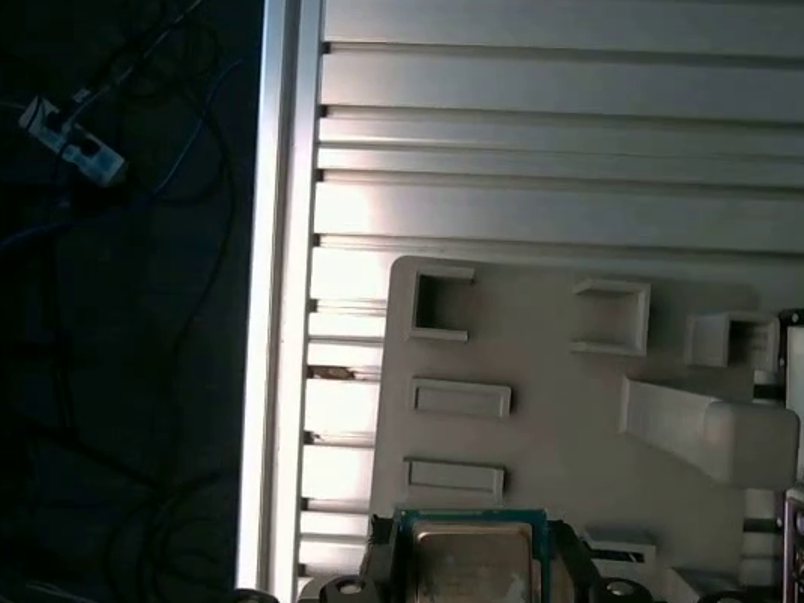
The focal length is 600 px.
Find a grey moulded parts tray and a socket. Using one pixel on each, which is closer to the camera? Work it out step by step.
Grey moulded parts tray: pixel (510, 360), depth: about 34.9 cm
Socket: pixel (78, 148), depth: about 119.6 cm
Comparison: 34.9 < 119.6
Closer: grey moulded parts tray
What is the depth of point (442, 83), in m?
0.362
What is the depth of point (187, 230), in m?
1.209
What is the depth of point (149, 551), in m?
1.197
